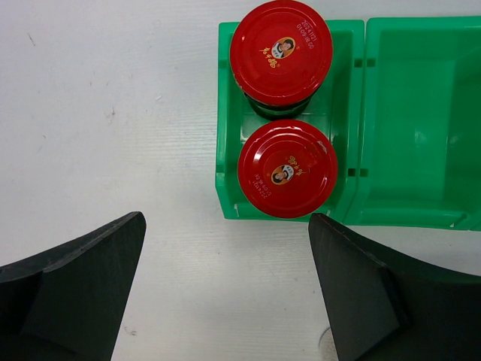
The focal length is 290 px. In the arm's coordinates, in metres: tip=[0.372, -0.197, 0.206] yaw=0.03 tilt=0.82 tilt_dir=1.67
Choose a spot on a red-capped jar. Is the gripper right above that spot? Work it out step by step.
Red-capped jar: pixel (288, 161)
Going straight down, the gripper lands at: (243, 191)
Gap right in the picture ≈ 0.035 m
Gap up in the picture ≈ 0.030 m
Picture right, in the arm's axes = (cos(yaw), sin(yaw)) = (cos(0.03), sin(0.03)) = (1.000, 0.030)
Picture up, in the arm's axes = (-sin(yaw), cos(yaw)) = (-0.030, 1.000)
Move = gap right × picture right + gap up × picture up = 0.035 × (1.000, 0.030) + 0.030 × (-0.030, 1.000) = (0.034, 0.031) m
New position = tip + move = (0.372, -0.197) + (0.034, 0.031) = (0.406, -0.166) m
Length of the move = √(0.034² + 0.031²) = 0.046 m
Lined up (within 0.02 m)? 0.046 ≥ 0.02, so no
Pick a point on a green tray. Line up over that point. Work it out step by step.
Green tray: pixel (333, 109)
Going straight down, the gripper lands at: (243, 191)
Gap right in the picture ≈ 0.091 m
Gap up in the picture ≈ 0.083 m
Picture right, in the arm's axes = (cos(yaw), sin(yaw)) = (cos(0.03), sin(0.03)) = (1.000, 0.030)
Picture up, in the arm's axes = (-sin(yaw), cos(yaw)) = (-0.030, 1.000)
Move = gap right × picture right + gap up × picture up = 0.091 × (1.000, 0.030) + 0.083 × (-0.030, 1.000) = (0.089, 0.086) m
New position = tip + move = (0.372, -0.197) + (0.089, 0.086) = (0.461, -0.111) m
Length of the move = √(0.089² + 0.086²) = 0.124 m
Lined up already (within 0.02 m)? 0.124 ≥ 0.02, so no
